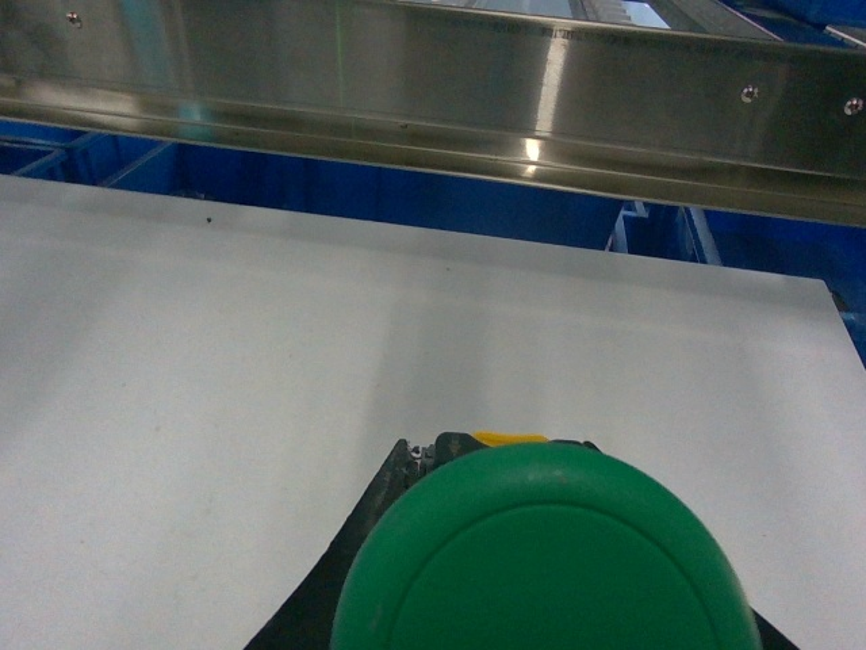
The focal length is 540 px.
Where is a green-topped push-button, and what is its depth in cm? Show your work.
Location: (541, 555)
Endpoints: (361, 545), (719, 545)
Size in the image = 719 − 361 = 358 px
True size ≈ 4.6 cm
Depth = focal length × true size ÷ size in the image = 540 × 4.6 ÷ 358 = 6.9 cm
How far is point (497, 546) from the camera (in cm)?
6.5
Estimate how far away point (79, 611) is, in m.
0.253
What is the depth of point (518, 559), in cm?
6.4
